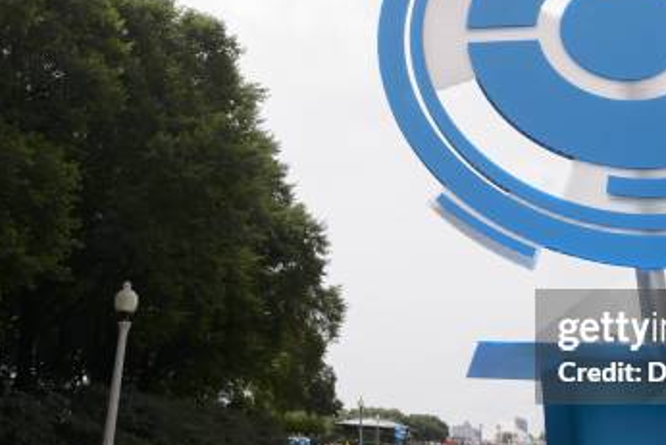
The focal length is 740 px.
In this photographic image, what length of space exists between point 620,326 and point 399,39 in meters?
3.55

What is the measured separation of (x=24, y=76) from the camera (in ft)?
59.6

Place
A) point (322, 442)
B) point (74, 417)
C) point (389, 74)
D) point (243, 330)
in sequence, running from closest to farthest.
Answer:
point (389, 74) < point (74, 417) < point (243, 330) < point (322, 442)

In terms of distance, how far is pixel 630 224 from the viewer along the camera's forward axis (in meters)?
6.34

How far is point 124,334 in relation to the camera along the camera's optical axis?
1341 centimetres

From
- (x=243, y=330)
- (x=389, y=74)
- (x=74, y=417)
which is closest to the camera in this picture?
(x=389, y=74)

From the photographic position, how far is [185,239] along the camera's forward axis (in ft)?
67.3

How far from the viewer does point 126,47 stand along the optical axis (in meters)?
19.3

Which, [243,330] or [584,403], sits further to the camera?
[243,330]

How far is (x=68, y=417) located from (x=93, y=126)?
25.4 ft

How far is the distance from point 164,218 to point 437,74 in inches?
555

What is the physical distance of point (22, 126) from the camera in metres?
18.1

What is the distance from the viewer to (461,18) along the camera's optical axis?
24.5 ft

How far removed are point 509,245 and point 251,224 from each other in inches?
777

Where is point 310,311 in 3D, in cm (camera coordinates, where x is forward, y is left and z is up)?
(3316, 90, -392)

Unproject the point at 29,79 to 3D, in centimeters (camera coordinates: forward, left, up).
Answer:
(1826, 697, 332)

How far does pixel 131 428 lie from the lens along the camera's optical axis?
23.6m

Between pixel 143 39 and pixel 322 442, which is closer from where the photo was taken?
pixel 143 39

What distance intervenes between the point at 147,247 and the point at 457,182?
14452mm

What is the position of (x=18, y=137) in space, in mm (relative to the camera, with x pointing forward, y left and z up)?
(15776, 6234, 1705)

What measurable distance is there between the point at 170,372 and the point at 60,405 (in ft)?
32.9

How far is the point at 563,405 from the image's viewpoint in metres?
6.41

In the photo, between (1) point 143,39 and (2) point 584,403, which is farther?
(1) point 143,39
